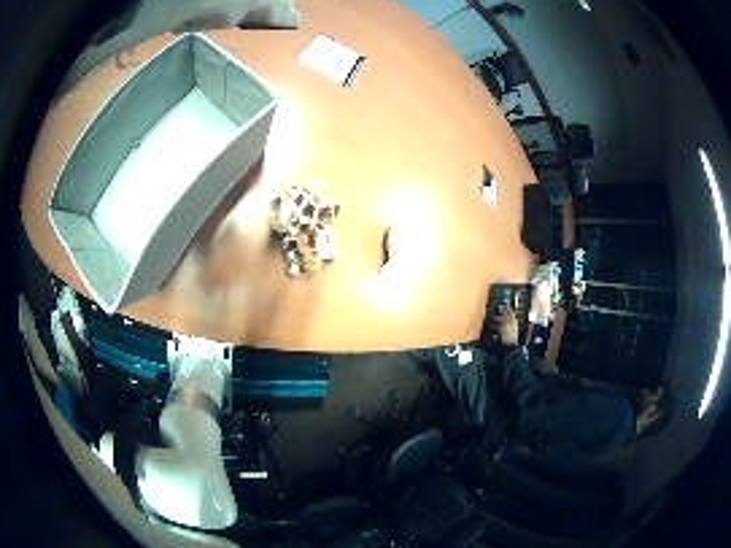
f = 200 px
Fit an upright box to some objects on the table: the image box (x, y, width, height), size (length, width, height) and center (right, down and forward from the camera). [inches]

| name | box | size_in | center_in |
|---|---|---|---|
| giraffe plush toy | [270, 186, 70, 89] | [5.5, 4.2, 3.5] | [-4.3, -3.0, 13.5] |

